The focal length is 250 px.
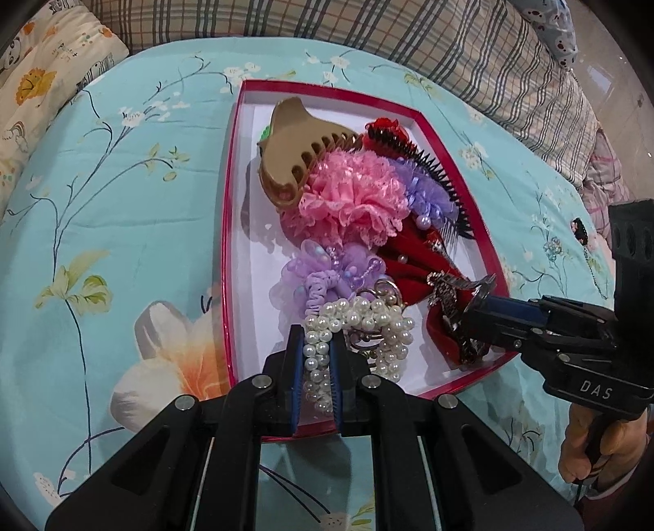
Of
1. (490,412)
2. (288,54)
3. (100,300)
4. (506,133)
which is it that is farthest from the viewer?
(506,133)

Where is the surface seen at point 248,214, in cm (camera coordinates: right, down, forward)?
(-4.4, -3.5, 16.1)

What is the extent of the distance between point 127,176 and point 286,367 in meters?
0.187

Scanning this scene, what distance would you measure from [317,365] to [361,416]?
0.137 ft

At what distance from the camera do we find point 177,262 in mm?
137

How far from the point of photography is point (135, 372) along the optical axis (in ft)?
0.333

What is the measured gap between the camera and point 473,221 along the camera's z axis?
0.198m

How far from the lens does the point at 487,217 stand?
9.77 inches

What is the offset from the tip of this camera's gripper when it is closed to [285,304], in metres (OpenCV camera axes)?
(-0.016, -0.013, 0.013)

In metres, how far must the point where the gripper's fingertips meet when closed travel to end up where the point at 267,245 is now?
0.062

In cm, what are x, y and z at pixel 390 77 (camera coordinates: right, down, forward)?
(10.7, -26.6, 26.9)

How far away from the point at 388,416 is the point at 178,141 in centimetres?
23.3

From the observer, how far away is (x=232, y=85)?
0.207 meters

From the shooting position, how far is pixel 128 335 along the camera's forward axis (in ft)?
0.356

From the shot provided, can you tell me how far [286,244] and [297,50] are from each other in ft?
0.948

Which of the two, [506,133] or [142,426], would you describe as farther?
[506,133]

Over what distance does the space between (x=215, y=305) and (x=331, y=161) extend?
0.382ft

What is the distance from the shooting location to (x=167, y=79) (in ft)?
0.617

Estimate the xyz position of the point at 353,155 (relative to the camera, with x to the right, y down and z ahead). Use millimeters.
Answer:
(29, -83, 175)

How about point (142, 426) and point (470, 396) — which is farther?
point (470, 396)

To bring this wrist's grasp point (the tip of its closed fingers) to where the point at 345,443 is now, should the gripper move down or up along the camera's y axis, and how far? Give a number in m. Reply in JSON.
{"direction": "down", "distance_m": 0.062}

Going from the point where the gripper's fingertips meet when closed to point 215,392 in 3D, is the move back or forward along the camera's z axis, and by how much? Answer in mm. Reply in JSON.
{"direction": "back", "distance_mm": 20}

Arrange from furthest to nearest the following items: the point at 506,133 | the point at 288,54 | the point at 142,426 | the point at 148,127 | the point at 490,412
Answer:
the point at 506,133, the point at 288,54, the point at 148,127, the point at 490,412, the point at 142,426

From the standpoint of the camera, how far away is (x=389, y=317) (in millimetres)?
115

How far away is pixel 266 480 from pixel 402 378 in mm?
101

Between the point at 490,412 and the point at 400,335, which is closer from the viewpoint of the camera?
the point at 400,335

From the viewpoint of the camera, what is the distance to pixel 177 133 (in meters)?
0.176
